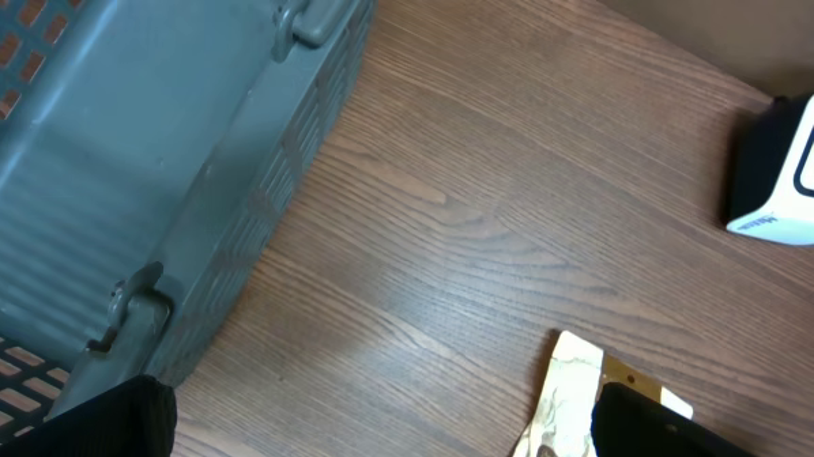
does the gripper need to shift left to line up with the grey basket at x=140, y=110
yes
In the camera on the hand, the grey basket is how much up or down from the gripper center line, in centimeters?
0.7cm up
Along the gripper's pointing direction, would the grey basket lie beyond a 70cm advance?
no
